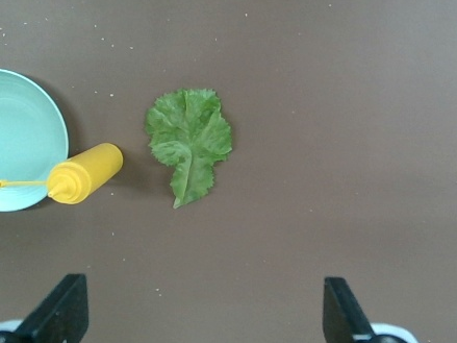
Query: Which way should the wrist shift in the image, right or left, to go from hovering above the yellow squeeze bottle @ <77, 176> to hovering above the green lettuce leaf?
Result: Right.
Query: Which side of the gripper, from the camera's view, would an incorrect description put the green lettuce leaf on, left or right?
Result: Right.
